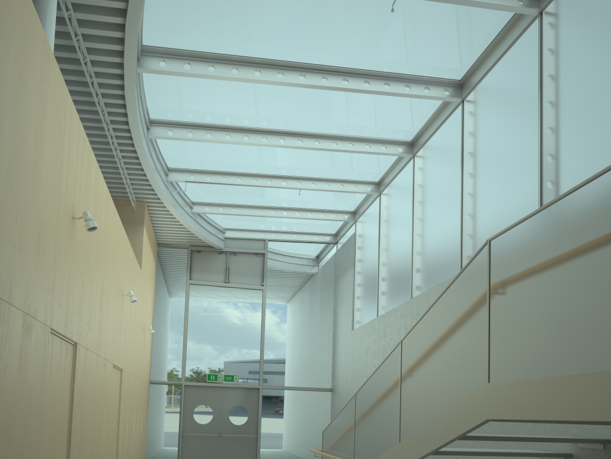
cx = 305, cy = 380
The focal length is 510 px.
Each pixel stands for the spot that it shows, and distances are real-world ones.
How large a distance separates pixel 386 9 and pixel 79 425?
5.77m

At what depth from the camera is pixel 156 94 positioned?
23.9 ft

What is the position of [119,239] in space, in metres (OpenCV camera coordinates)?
(-2.65, -2.02, 7.22)

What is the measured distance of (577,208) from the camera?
2710 mm

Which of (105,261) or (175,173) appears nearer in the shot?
(105,261)

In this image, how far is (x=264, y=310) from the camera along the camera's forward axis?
13.4 m

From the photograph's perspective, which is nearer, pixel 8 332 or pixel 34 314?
pixel 8 332

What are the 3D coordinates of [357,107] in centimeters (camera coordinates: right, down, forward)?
(79, -420, 778)

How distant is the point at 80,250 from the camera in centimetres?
503

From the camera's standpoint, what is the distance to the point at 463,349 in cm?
382

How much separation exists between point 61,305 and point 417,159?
22.1 feet

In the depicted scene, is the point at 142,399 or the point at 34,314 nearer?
the point at 34,314

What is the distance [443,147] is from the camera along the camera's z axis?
782 cm

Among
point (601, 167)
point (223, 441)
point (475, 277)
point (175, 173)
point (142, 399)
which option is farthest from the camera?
point (223, 441)

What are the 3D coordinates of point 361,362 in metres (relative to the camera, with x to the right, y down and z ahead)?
(1.25, -0.42, 11.20)

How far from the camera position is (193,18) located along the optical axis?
5837 millimetres

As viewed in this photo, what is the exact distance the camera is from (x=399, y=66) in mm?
6818

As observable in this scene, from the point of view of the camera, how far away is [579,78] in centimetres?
498

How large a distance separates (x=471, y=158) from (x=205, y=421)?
28.6ft

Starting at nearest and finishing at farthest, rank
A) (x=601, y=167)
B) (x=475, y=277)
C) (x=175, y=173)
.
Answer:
(x=475, y=277) < (x=601, y=167) < (x=175, y=173)

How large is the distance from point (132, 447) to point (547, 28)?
29.5 ft

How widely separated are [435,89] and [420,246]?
2.28 metres

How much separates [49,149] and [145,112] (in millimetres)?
4282
